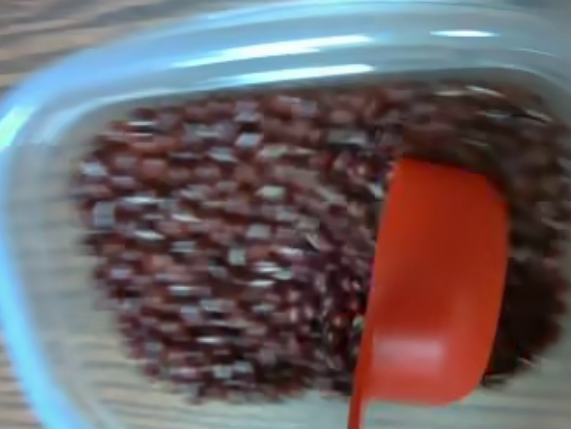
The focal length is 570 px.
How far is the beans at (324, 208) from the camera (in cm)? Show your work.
Actual span ~ 9.2 cm
Endpoints: (317, 88), (337, 391)
Span in the image = sqrt((337 - 317)**2 + (391 - 88)**2) = 304 px
Distance = focal length * actual span / span in the image = 570 * 9.2 / 304 = 17.2 cm
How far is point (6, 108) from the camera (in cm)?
19.4
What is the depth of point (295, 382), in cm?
18.0
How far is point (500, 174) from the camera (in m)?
0.169
